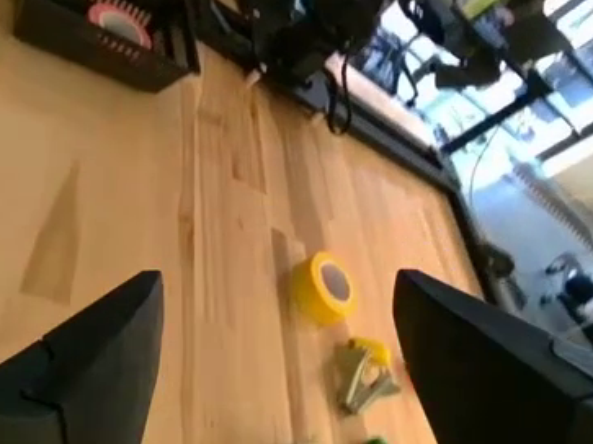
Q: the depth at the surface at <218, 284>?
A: Roughly 41.6 cm.
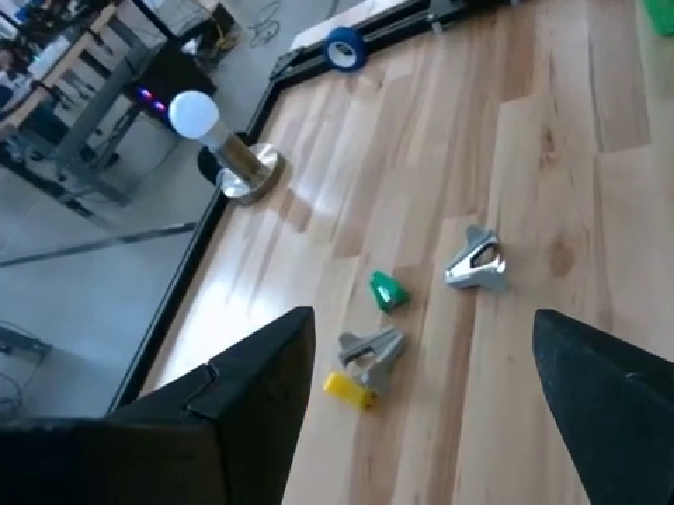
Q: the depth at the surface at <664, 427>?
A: Roughly 6.0 cm.
